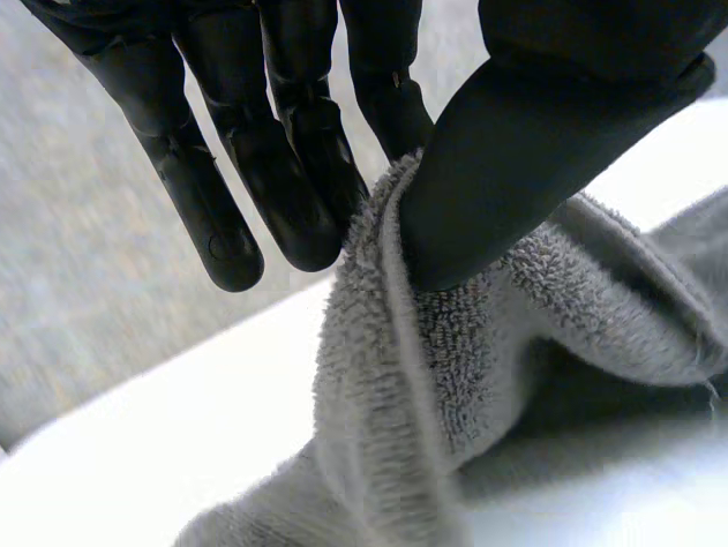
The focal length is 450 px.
| Distance (pixel (340, 200), pixel (75, 451)) (m) | 0.542 |
| additional distance pixel (462, 44) beyond pixel (126, 227) (m) | 0.104 |
| range to pixel (155, 390) (m) | 0.575 |
| pixel (340, 200) distance from viewpoint (m) | 0.136 |
